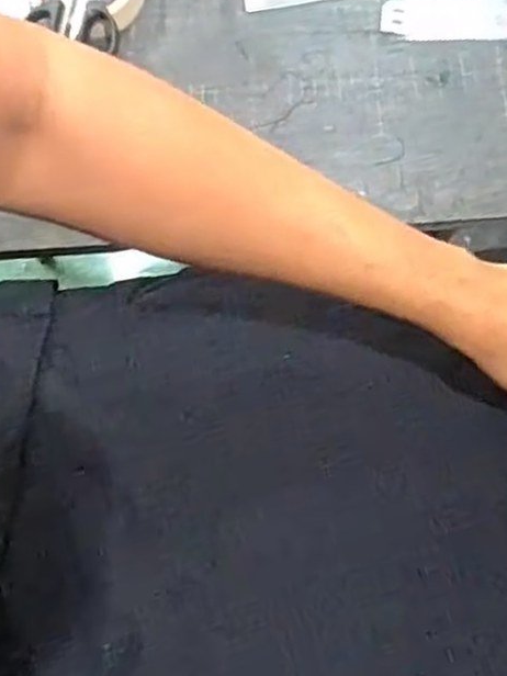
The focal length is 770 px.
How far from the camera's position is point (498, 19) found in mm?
580

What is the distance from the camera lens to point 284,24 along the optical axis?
0.609 meters

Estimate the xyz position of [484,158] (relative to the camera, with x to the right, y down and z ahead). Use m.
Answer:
(0.175, -0.136, 0.552)

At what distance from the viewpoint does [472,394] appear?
1.628ft

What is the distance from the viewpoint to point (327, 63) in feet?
1.952

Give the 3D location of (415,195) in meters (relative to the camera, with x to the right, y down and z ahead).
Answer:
(0.120, -0.106, 0.551)

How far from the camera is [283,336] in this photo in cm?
53.5

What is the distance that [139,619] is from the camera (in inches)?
20.53

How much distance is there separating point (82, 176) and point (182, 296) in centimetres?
23.0

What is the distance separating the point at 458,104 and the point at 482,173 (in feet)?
0.210

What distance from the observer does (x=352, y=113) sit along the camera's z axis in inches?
22.80

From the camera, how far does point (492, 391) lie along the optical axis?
0.492 metres

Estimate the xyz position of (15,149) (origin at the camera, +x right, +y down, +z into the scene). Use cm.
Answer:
(-9.5, -7.7, 31.5)

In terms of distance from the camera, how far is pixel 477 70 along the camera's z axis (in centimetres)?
57.0
